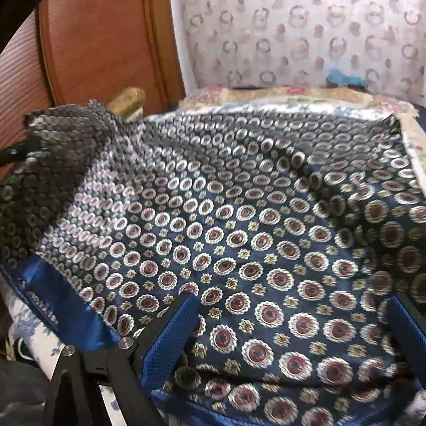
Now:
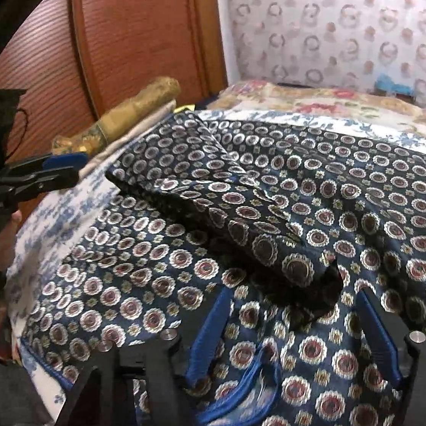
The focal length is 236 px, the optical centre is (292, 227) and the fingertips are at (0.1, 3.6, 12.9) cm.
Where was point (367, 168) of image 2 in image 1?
[300, 131]
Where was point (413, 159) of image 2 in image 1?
[338, 121]
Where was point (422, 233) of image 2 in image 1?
[340, 160]
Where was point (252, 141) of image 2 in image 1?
[209, 127]
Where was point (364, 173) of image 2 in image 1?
[298, 135]
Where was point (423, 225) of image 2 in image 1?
[341, 155]
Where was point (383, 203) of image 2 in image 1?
[311, 149]
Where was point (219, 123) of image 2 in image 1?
[182, 118]
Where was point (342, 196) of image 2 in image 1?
[277, 147]
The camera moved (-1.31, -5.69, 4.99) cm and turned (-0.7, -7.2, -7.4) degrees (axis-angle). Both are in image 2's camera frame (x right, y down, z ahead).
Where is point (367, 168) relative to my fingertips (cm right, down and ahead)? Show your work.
Same point in image 1: (300, 131)
Lens distortion: too large to triangulate
Depth ≈ 19.7 cm
Right of the camera ≈ 6.6 cm
Down from the camera ≈ -5.2 cm
From the fingertips = (right, down, depth) - fingertips = (6.6, -5.2, 19.7) - (0.1, 3.6, 12.9) = (6.5, -8.8, 6.8) cm
Between the fingers? no
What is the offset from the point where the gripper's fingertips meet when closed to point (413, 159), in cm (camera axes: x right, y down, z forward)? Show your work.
Same point in image 1: (338, 121)
Lens distortion: too large to triangulate
Depth ≈ 20.0 cm
Right of the camera ≈ 11.7 cm
Down from the camera ≈ -6.5 cm
From the fingertips = (right, down, depth) - fingertips = (11.7, -6.5, 20.0) - (0.1, 3.6, 12.9) = (11.6, -10.1, 7.1) cm
Between the fingers? no
